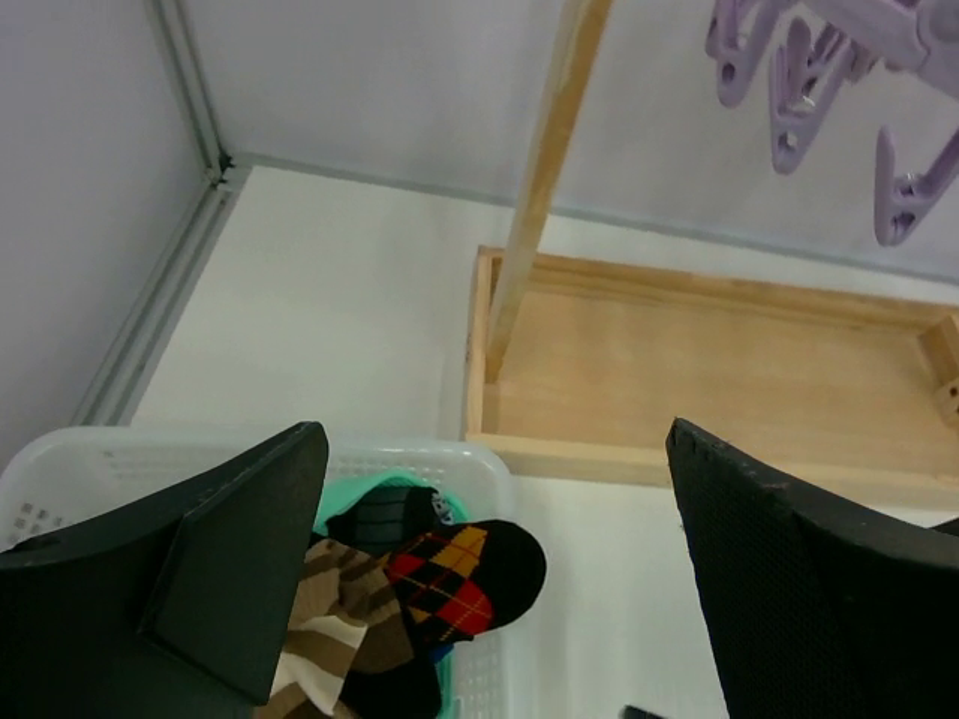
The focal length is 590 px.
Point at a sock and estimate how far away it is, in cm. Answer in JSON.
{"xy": [465, 580], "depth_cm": 39.6}
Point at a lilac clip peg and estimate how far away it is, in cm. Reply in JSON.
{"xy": [737, 59], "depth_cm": 30.9}
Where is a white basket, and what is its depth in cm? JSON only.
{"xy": [78, 472], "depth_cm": 39.8}
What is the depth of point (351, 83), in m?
0.653
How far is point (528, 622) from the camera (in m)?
0.398
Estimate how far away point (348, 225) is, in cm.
68.9
